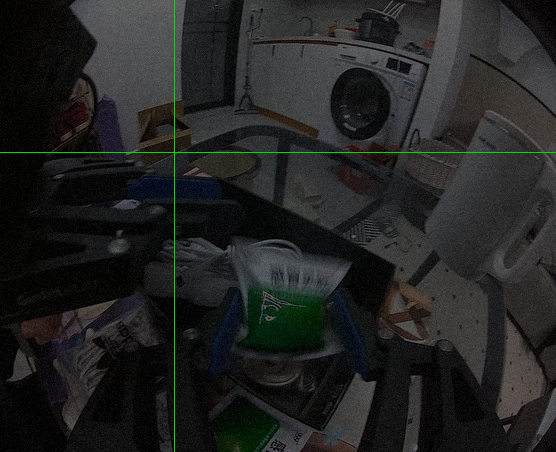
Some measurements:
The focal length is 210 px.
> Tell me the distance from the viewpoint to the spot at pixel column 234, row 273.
Roughly 0.156 metres.
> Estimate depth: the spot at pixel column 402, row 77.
Roughly 0.775 metres.
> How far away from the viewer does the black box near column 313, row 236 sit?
Roughly 0.166 metres.
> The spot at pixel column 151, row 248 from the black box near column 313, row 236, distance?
Roughly 0.121 metres.
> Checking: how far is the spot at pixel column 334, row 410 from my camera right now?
Roughly 0.076 metres.
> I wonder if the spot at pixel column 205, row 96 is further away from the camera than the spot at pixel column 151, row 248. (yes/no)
Yes.
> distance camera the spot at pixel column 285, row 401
Roughly 0.131 metres.
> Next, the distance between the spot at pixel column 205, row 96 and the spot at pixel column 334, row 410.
Roughly 2.474 metres.
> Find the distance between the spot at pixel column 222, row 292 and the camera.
Roughly 0.151 metres.
